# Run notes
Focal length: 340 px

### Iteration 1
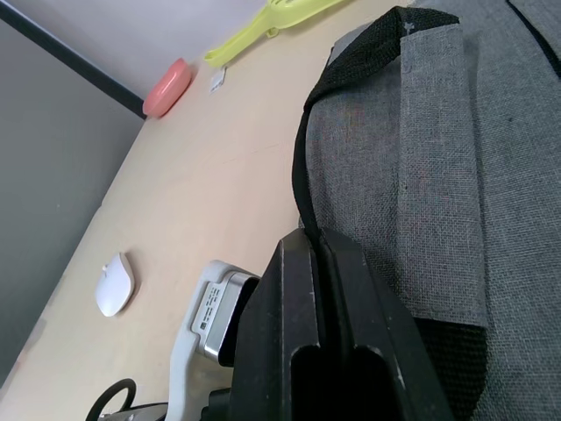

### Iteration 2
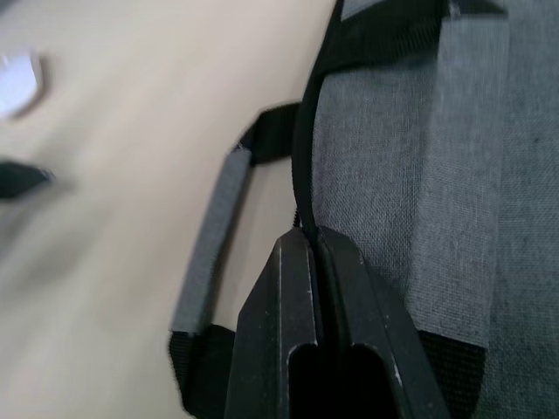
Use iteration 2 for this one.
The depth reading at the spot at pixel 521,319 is three inches.
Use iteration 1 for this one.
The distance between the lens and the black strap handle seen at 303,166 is five inches.
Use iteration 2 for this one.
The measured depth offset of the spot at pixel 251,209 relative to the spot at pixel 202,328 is one inch.
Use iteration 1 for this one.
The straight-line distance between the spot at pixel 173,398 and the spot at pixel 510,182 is six inches.
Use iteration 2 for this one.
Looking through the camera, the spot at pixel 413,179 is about four inches away.
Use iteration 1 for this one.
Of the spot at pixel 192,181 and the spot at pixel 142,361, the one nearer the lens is the spot at pixel 142,361.
